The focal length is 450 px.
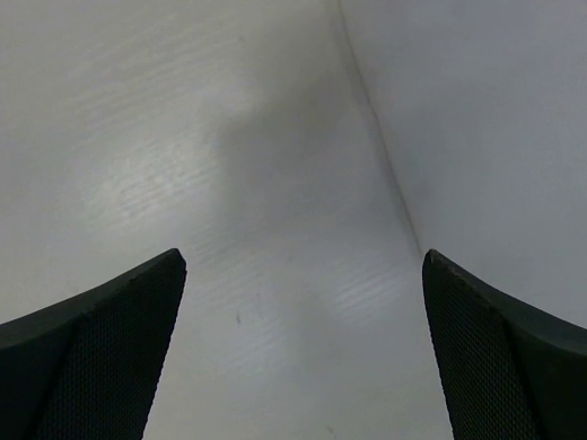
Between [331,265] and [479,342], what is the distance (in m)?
0.174

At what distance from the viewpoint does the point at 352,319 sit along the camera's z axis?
27.8 cm

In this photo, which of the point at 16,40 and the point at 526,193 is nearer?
the point at 16,40

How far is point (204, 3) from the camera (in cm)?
22.9

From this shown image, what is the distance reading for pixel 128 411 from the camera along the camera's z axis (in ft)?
0.362

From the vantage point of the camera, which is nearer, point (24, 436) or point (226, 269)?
point (24, 436)

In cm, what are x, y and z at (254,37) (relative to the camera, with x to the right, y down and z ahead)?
(-2.1, -9.7, 23.3)

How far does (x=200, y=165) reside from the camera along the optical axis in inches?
9.86

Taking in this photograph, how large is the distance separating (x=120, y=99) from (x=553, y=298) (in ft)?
0.948

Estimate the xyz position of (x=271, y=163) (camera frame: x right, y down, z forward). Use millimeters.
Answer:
(-12, -32, 251)

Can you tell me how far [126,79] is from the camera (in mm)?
238

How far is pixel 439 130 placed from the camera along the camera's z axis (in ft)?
0.815

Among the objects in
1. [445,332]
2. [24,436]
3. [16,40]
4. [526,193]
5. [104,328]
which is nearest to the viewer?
[24,436]

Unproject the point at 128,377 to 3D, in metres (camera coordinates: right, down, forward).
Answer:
(-0.040, 0.038, 0.110)

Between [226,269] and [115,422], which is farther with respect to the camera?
[226,269]

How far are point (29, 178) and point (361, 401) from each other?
0.242m

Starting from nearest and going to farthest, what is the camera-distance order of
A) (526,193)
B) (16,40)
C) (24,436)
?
1. (24,436)
2. (16,40)
3. (526,193)

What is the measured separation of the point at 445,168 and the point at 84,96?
0.204m

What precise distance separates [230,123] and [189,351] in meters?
0.143

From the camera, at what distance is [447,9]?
0.760 ft

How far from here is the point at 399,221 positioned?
10.33 inches

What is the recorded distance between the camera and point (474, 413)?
3.91 inches

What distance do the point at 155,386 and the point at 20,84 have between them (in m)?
0.192
